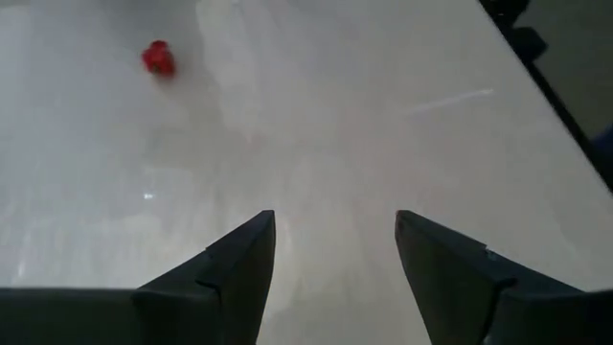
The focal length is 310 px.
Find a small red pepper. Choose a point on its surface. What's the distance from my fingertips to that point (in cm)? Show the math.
Where the fingertips would meet: pixel (337, 229), depth ≈ 11.0 cm
Small red pepper: pixel (158, 58), depth ≈ 26.4 cm
Forward = object depth - fingertip depth = 26.4 - 11.0 = 15.4 cm
Right of the fingertips ≈ -13.9 cm
Down from the fingertips ≈ -11.9 cm
Total distance = √(forward² + right² + down²) = √(15.4² + (-13.9)² + (-11.9)²) = 23.9 cm
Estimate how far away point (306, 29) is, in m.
0.298
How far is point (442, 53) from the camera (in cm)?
28.1
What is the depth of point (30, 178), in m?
0.237
